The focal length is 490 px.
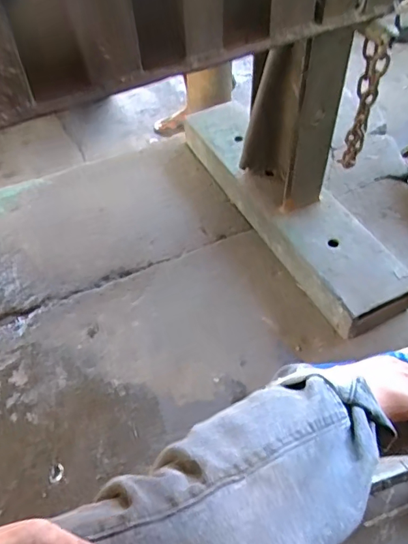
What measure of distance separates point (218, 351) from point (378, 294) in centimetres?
25.2

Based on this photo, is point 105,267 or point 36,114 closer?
point 36,114

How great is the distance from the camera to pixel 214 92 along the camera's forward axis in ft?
4.712

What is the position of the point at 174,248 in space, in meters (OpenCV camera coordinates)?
(-0.054, -0.042, 0.881)

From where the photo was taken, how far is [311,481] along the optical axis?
0.330 meters

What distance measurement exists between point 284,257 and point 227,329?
0.559ft

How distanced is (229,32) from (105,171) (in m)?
0.568

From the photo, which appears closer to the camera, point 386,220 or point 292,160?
point 292,160

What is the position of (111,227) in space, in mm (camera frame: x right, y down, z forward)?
(-178, -85, 926)

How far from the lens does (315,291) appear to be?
758 mm

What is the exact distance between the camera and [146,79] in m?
0.459

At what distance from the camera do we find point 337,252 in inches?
30.50

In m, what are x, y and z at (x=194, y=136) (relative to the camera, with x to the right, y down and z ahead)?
(-0.021, -0.293, 1.048)

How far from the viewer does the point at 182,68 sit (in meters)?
0.468

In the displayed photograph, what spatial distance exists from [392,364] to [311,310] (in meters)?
0.165

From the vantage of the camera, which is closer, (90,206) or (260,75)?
(260,75)

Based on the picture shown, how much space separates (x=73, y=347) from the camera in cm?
75.7

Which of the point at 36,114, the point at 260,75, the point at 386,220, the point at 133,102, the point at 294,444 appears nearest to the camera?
the point at 294,444

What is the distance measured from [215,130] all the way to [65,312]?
1.591 ft

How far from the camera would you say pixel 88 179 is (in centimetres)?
100.1

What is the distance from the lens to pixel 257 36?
498mm

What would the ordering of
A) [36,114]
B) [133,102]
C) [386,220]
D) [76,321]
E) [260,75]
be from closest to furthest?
[36,114] < [260,75] < [76,321] < [386,220] < [133,102]

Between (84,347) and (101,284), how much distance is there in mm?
124
